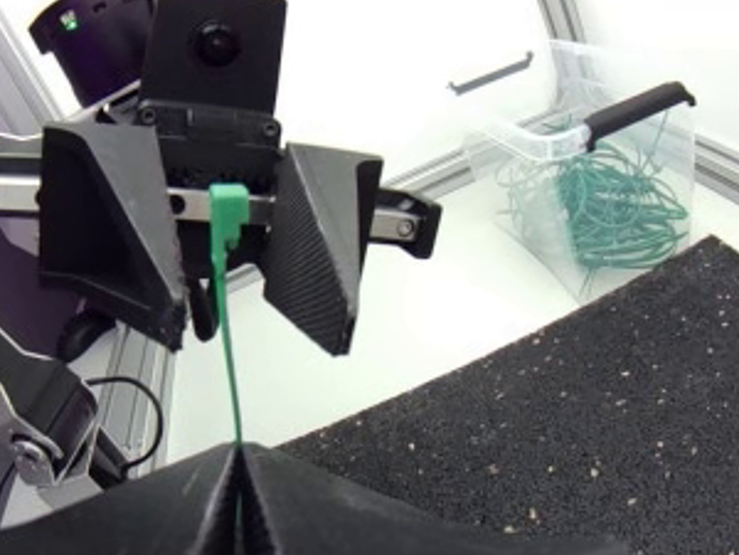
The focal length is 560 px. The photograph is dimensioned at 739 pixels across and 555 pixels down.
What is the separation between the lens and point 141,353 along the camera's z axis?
2.114ft

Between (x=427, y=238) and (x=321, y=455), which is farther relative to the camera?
(x=321, y=455)

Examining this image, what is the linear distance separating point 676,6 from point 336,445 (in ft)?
1.956

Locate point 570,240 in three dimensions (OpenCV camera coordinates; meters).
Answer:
(0.173, -0.032, 0.458)

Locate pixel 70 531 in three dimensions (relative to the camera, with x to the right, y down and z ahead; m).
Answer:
(-0.029, 0.025, 0.045)

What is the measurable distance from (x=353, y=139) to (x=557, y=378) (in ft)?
1.541

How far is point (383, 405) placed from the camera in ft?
1.528

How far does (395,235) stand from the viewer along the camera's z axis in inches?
7.77

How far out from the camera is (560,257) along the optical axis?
50.4cm

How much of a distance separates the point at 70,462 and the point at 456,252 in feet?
1.528

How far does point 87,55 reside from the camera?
0.207 meters

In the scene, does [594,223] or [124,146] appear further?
[594,223]

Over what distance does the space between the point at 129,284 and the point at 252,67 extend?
84mm

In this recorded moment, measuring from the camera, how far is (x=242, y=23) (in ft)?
0.553

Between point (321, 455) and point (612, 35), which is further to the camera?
point (612, 35)

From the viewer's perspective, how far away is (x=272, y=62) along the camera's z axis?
0.178 meters

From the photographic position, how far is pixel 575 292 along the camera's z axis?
500 millimetres
